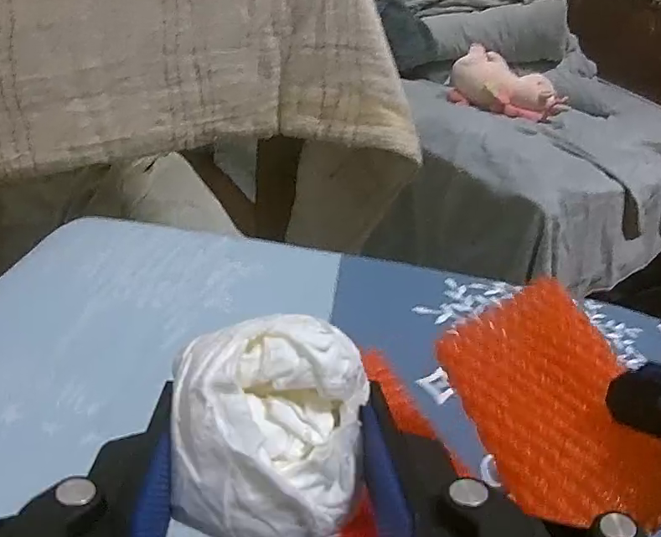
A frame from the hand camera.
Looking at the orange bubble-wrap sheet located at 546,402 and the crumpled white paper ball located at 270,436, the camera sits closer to the crumpled white paper ball.
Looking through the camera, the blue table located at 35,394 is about 275 mm away.
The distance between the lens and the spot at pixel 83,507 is 68 mm.
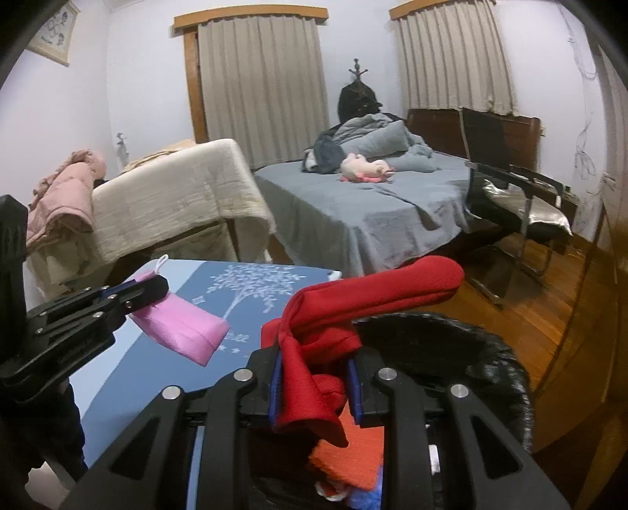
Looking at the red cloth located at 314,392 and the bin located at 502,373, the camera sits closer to the red cloth.
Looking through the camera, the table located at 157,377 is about 286 mm away.
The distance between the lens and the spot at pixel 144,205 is 641 mm.
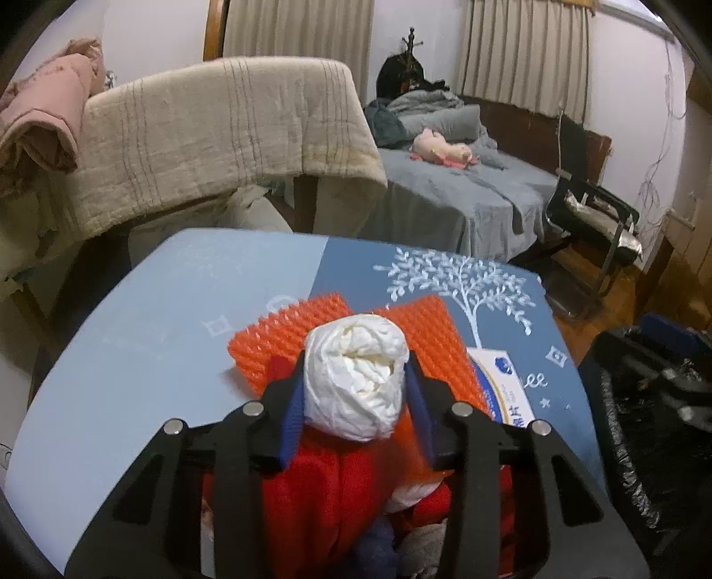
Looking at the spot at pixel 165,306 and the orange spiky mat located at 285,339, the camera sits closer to the orange spiky mat located at 285,339.
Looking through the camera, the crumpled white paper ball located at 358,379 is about 96 mm away.
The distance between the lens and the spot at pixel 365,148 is 510 mm.
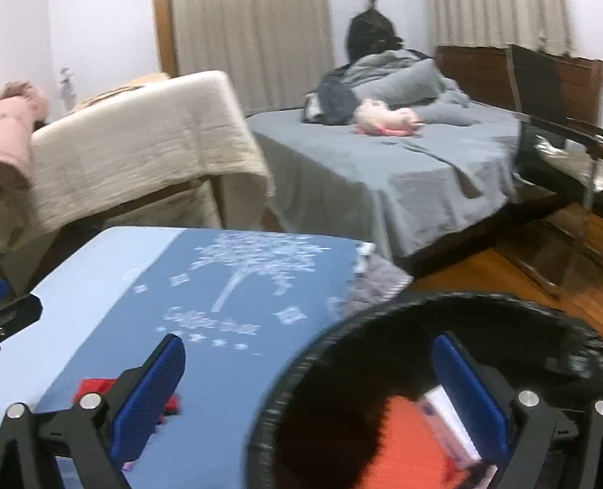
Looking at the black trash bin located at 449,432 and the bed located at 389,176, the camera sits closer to the black trash bin.
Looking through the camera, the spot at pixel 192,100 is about 673 mm away.
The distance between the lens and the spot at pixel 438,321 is 311 mm.
